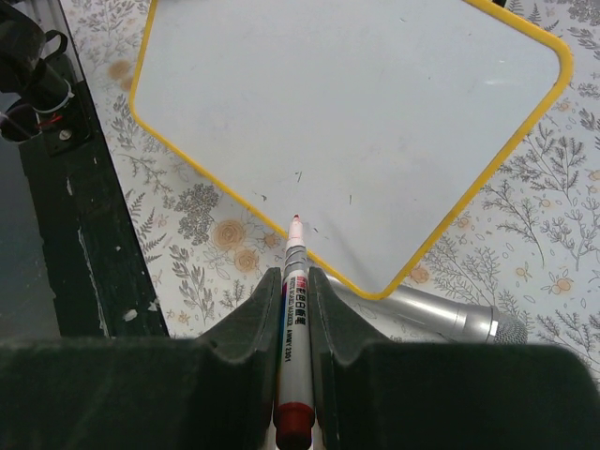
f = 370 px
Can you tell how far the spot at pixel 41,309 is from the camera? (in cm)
I'd estimate 45.2 centimetres.

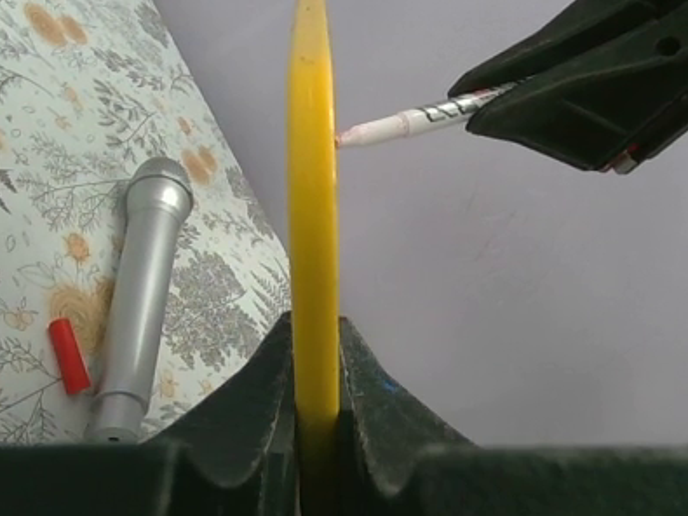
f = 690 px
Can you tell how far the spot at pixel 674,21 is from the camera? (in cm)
I'd estimate 26.5 centimetres.

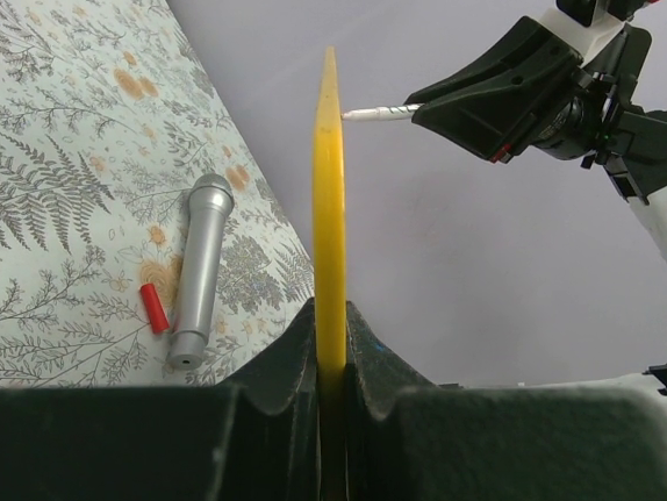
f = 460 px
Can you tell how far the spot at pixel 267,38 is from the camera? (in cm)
I'd estimate 76.4 centimetres.

